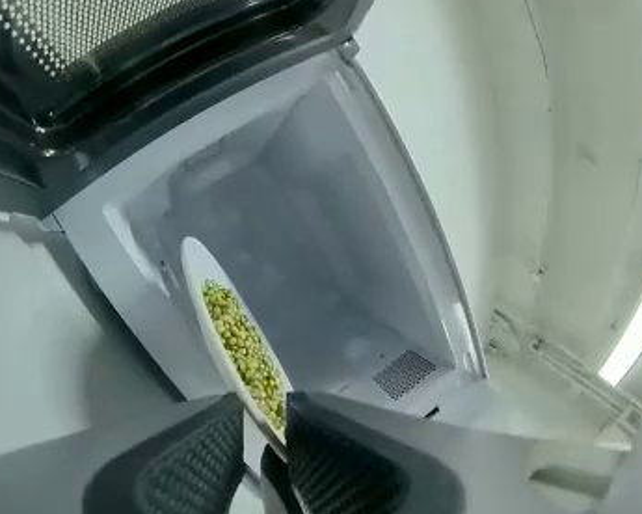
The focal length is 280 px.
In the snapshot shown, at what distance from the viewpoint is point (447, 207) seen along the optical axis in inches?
80.48

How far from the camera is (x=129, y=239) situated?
16.2 centimetres

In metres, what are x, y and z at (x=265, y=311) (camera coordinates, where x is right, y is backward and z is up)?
(-0.092, -0.459, -0.093)

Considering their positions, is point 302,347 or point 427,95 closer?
point 302,347

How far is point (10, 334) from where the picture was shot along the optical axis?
0.242 ft

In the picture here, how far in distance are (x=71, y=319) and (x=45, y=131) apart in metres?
0.11

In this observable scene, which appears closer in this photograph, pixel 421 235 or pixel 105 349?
pixel 105 349

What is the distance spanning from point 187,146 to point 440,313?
239 millimetres

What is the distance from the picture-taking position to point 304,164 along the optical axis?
316 millimetres

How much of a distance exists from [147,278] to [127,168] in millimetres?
72

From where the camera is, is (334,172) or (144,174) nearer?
(144,174)

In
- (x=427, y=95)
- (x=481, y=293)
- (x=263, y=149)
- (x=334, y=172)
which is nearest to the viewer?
(x=334, y=172)

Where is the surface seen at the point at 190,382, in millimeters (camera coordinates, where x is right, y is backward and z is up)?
(-89, -175, -91)

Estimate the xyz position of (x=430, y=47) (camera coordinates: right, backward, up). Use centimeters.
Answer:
(72.3, -150.2, 125.6)

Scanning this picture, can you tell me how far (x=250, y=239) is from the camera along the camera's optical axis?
43.8cm

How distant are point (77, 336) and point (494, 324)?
402.6 centimetres

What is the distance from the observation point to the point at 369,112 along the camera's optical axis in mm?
198

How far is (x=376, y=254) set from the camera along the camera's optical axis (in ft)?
0.98

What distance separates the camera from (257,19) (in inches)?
4.52

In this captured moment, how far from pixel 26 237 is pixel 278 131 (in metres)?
0.25

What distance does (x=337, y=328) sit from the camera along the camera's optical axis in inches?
16.26

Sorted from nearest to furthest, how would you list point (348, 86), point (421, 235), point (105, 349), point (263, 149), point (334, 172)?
point (105, 349)
point (348, 86)
point (421, 235)
point (334, 172)
point (263, 149)

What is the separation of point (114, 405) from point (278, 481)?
4.03 inches
